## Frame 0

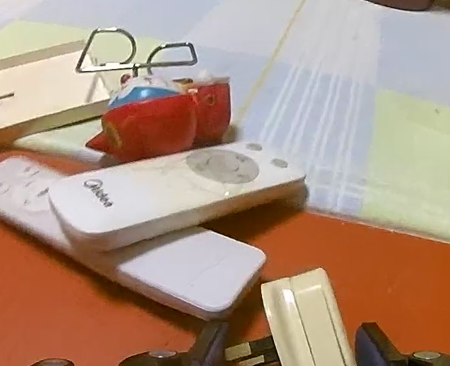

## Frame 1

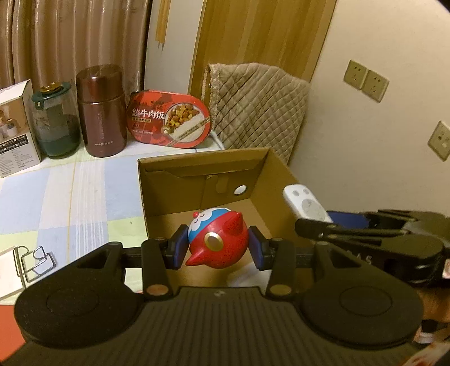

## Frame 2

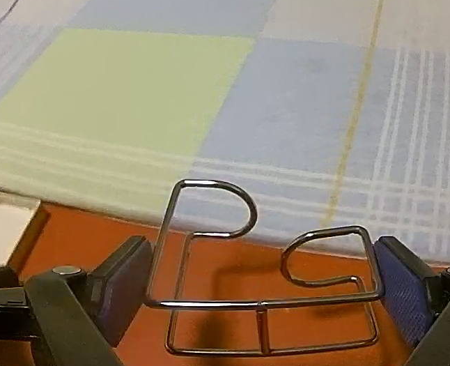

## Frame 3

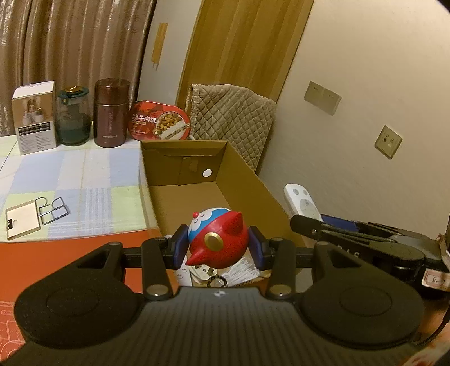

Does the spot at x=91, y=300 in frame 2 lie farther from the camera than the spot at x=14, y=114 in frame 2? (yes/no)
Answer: No
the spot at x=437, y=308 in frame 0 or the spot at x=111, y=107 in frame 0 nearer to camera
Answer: Of the spot at x=111, y=107 in frame 0 and the spot at x=437, y=308 in frame 0, the one nearer the lens is the spot at x=437, y=308 in frame 0.
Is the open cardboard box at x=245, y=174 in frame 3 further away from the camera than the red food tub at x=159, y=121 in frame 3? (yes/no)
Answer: No
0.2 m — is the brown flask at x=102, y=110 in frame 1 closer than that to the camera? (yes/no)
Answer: No
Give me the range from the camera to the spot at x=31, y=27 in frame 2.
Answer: Looking through the camera, the spot at x=31, y=27 in frame 2 is about 0.367 m away.
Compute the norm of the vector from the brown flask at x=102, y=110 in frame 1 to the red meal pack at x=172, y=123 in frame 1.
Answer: The distance separating the brown flask at x=102, y=110 in frame 1 and the red meal pack at x=172, y=123 in frame 1 is roughly 0.168 m.
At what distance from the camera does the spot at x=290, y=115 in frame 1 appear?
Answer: The image puts the spot at x=290, y=115 in frame 1 at a depth of 0.703 m.
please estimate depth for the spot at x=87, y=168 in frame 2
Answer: Looking through the camera, the spot at x=87, y=168 in frame 2 is about 0.262 m away.
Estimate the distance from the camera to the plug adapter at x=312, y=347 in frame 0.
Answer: The distance from the camera to the plug adapter at x=312, y=347 in frame 0 comes out to 0.115 m.
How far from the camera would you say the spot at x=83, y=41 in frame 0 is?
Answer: The image puts the spot at x=83, y=41 in frame 0 at a depth of 0.329 m.
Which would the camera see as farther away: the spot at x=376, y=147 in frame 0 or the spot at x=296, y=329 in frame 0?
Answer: Comparing the spot at x=296, y=329 in frame 0 and the spot at x=376, y=147 in frame 0, the more distant object is the spot at x=376, y=147 in frame 0.
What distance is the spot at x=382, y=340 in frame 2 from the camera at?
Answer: The camera is separated from the spot at x=382, y=340 in frame 2 by 0.183 m.
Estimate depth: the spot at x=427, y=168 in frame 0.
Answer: By my estimate, the spot at x=427, y=168 in frame 0 is 0.262 m from the camera.
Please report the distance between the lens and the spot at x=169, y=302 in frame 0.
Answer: The camera is separated from the spot at x=169, y=302 in frame 0 by 0.170 m.
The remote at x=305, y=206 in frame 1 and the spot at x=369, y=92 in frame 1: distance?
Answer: From the remote at x=305, y=206 in frame 1 to the spot at x=369, y=92 in frame 1 it is 0.614 m.
